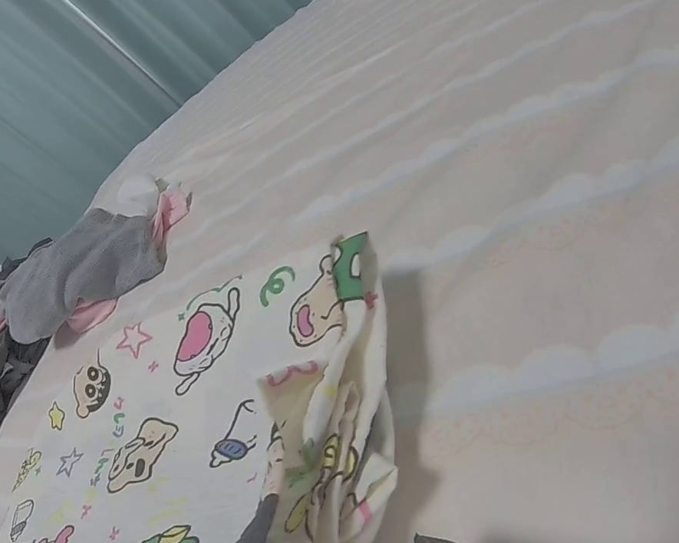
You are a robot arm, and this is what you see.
(1) Check the photo: how much farther is point (x=188, y=113) than point (x=234, y=452)? Use a full sentence.
Solution: The distance from the camera to point (x=188, y=113) exceeds that to point (x=234, y=452) by 910 millimetres.
(2) Give me the range from the camera to point (x=35, y=367). Use a full sentence.
Solution: The distance between the lens and point (x=35, y=367) is 495 millimetres.
(3) So how far away from us is point (x=435, y=509) in this picture? Use a full sentence.
Solution: The z-distance from the camera to point (x=435, y=509) is 122 millimetres.
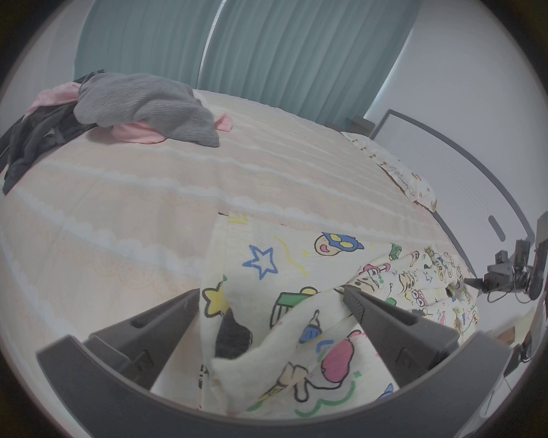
(4) Give me the range from the camera to point (x=289, y=99). Use a full sentence.
Solution: The distance between the lens and point (x=289, y=99) is 1122 millimetres.
(5) So how far away from us is point (x=391, y=226) in this picture? Use a full sentence.
Solution: The z-distance from the camera to point (x=391, y=226) is 246 millimetres.
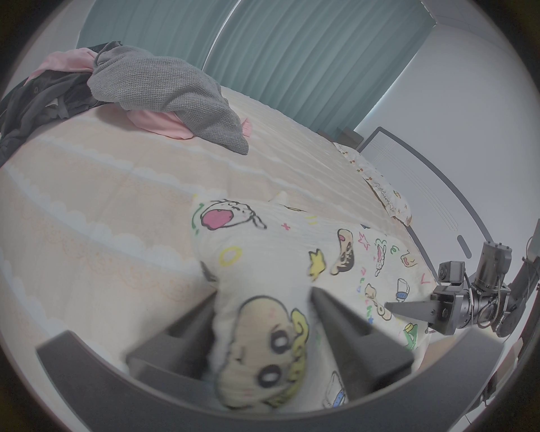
(6) Give me the range from the camera to point (x=379, y=194). Use a full sentence.
Solution: The distance between the lens and point (x=379, y=194) is 668 millimetres.
(7) So how far away from us is point (x=301, y=142) in this picture? Use a full sentence.
Solution: The z-distance from the camera to point (x=301, y=142) is 529 millimetres.
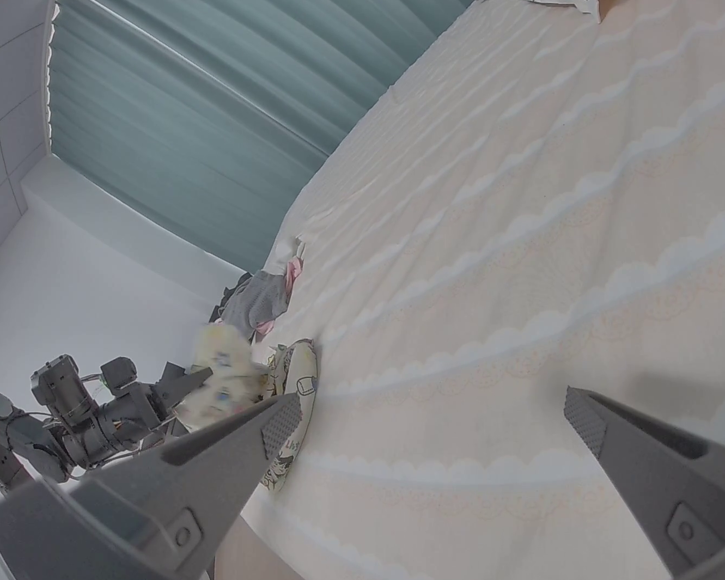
(8) Give me the range from the camera to point (x=377, y=345). Use a full sentence.
Solution: The distance between the lens and point (x=377, y=345) is 283 millimetres.
(9) So how far away from us is point (x=452, y=127) in this picture? Use a full sentence.
Solution: The z-distance from the camera to point (x=452, y=127) is 335 millimetres.
